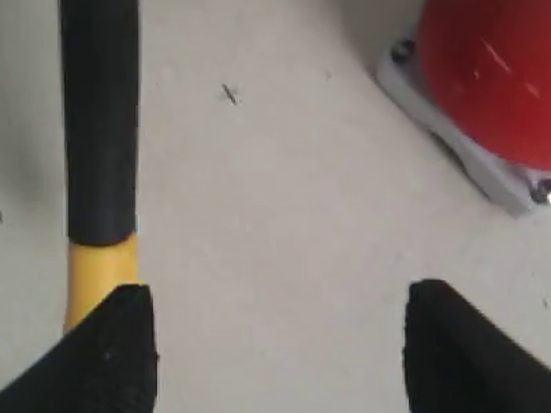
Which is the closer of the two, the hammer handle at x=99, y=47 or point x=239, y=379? Looks like the hammer handle at x=99, y=47.
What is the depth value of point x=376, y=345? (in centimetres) Around 26.2 cm.
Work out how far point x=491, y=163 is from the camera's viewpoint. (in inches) Estimated at 9.6 in.
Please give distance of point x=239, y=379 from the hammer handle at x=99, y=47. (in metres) I get 0.140 m.
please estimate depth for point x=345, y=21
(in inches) Close to 10.8 in.
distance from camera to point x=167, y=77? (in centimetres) Roughly 27.2 cm.
